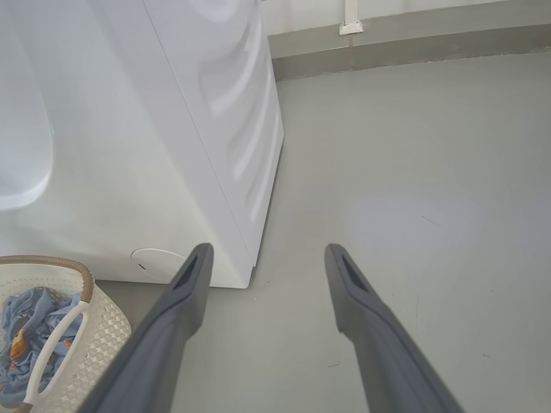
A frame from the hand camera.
Input: 10 cm: is point (128,135) farther than that from the camera? Format: JSON
Output: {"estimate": true}
Input: depth of point (545,175)
(Unit: cm) Format: JSON
Output: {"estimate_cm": 46.0}
Input: what is distance of point (30,261) to the camera
(Unit: cm) Format: JSON
Output: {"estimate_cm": 37.3}
Input: Can you tell me which is farther away, point (417,59) or point (16,119)? Format: JSON
Output: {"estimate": "point (417,59)"}
Input: the camera and point (397,283) less than 80 cm apart? Format: JSON
Output: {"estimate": true}
